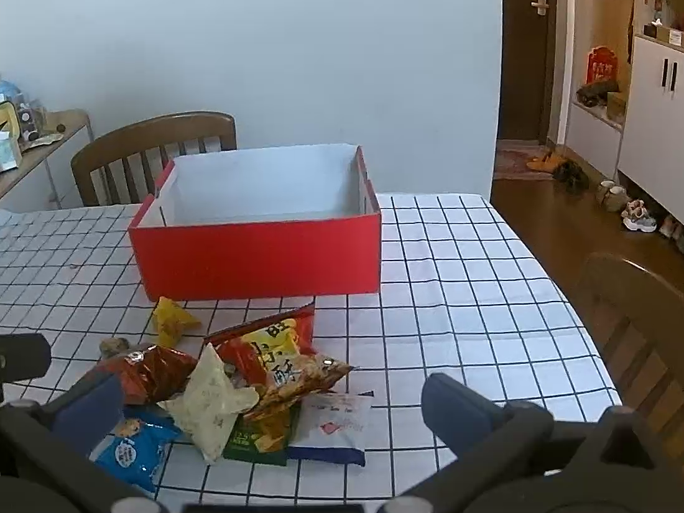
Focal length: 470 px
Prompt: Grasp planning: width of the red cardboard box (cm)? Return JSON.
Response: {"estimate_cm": 27.4}

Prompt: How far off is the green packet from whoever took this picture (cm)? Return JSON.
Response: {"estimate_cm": 37.3}

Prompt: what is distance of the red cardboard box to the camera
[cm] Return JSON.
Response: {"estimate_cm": 49.0}

